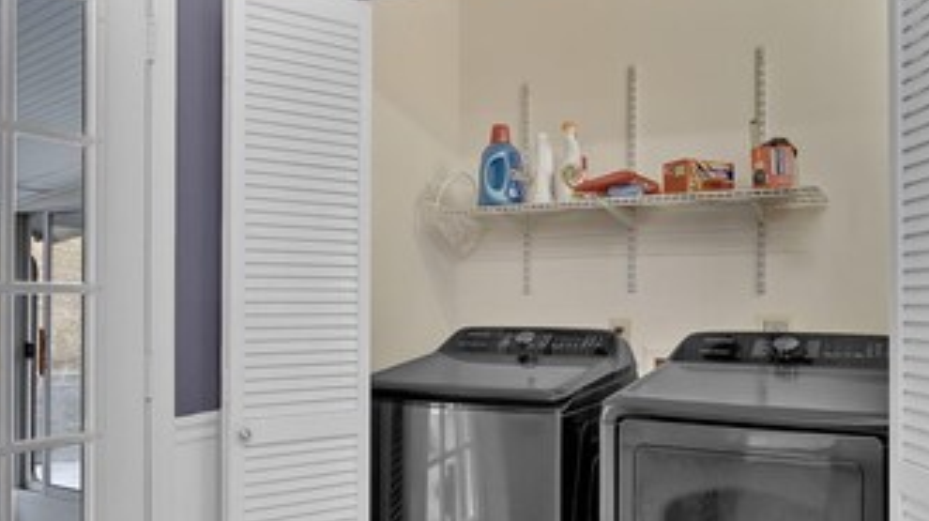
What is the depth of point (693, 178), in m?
2.752
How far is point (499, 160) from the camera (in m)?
3.061
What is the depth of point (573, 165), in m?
3.080
